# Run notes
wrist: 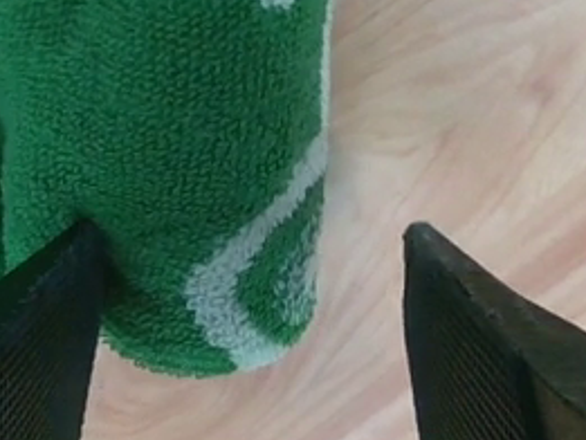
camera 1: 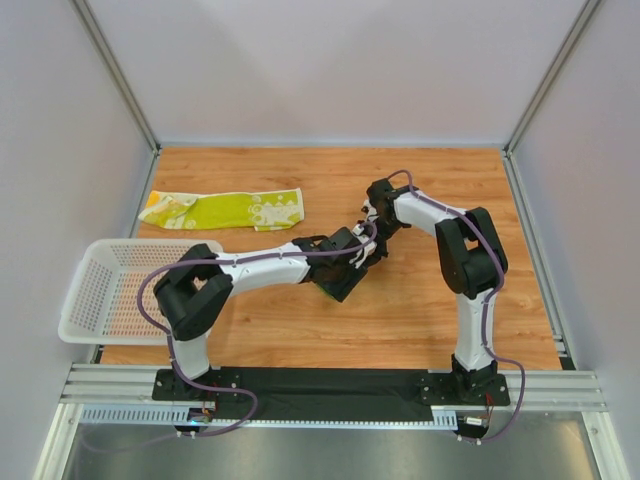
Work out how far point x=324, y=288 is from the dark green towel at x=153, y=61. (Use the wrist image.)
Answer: Somewhere around 80 millimeters.
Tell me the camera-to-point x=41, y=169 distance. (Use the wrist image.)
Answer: It's about 132 millimeters away.
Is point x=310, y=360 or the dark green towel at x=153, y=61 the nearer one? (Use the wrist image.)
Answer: The dark green towel at x=153, y=61, by the look of it.
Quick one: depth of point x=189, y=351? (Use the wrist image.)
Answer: Its depth is about 150 millimeters.
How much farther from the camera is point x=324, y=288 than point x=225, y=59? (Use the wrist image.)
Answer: Depth difference is 66 millimeters.
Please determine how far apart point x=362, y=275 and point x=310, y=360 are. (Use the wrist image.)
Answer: About 24 millimeters apart.
